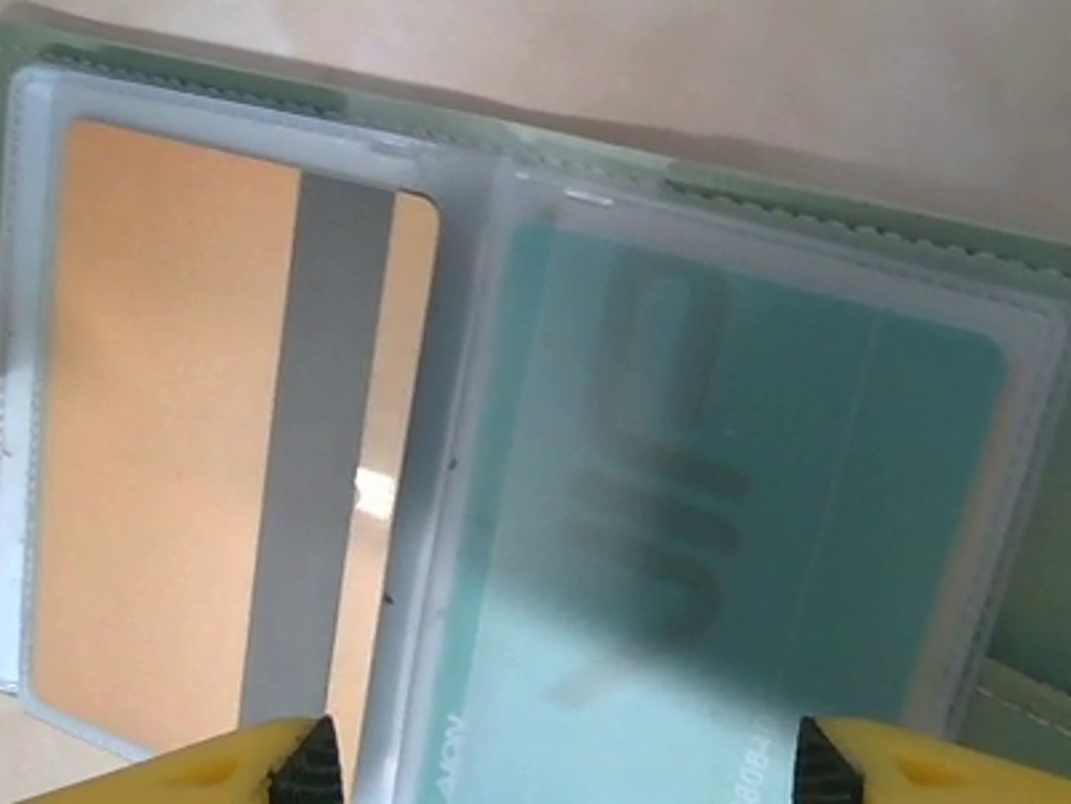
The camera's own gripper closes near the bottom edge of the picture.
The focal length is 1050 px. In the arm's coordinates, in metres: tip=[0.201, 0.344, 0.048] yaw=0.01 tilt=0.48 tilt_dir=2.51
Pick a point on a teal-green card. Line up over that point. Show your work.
Teal-green card: at (749, 496)
Where the gripper would land: (670, 633)
Error right in the picture: about 0.009 m
Error up in the picture: about 0.017 m
Picture right, in the arm's axes = (cos(yaw), sin(yaw)) = (cos(0.01), sin(0.01)) = (1.000, 0.010)
Picture up, in the arm's axes = (-sin(yaw), cos(yaw)) = (-0.010, 1.000)
Move = error right * picture right + error up * picture up = 0.009 * (1.000, 0.010) + 0.017 * (-0.010, 1.000) = (0.009, 0.017) m
Goal = tip + move = (0.201, 0.344) + (0.009, 0.017) = (0.210, 0.361) m
Length of the move = sqrt(0.009^2 + 0.017^2) = 0.019 m
Lined up before the move (within 0.02 m)? 0.019 < 0.02, so yes
